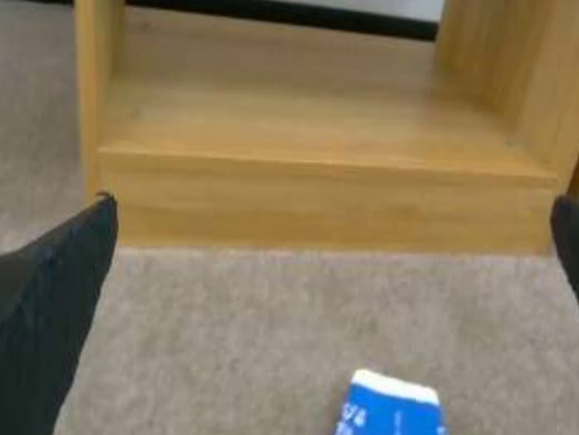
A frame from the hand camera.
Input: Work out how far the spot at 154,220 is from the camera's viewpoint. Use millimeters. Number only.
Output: 608
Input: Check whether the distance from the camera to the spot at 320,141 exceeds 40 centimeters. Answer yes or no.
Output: yes
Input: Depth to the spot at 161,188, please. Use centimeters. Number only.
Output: 59.3
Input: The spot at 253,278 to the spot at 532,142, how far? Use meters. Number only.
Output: 0.413
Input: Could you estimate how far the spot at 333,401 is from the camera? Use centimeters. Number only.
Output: 51.8
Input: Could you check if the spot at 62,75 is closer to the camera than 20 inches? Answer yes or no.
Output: no
